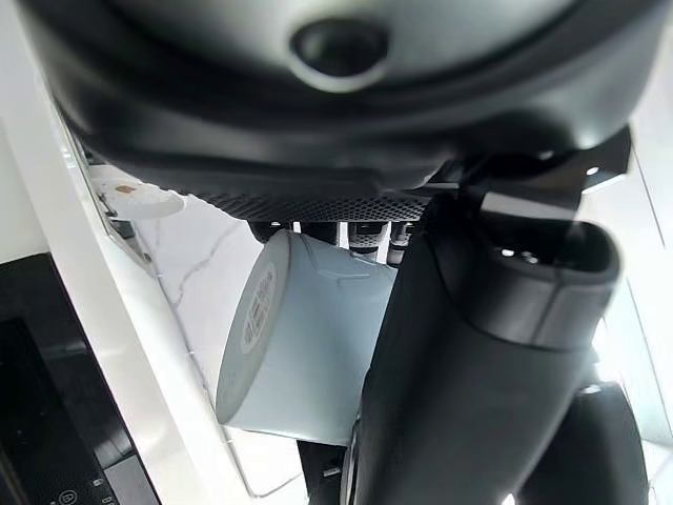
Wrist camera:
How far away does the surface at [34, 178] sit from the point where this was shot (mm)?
It's roughly 305 mm from the lens.
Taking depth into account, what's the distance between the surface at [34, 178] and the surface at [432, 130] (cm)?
About 41.2 cm, straight-line.
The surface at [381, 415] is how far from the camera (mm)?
78 mm, roughly.
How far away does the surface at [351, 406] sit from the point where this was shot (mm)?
It's roughly 95 mm from the lens.
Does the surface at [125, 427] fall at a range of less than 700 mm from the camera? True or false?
true
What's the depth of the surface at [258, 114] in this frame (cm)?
Maybe 4.8 cm.
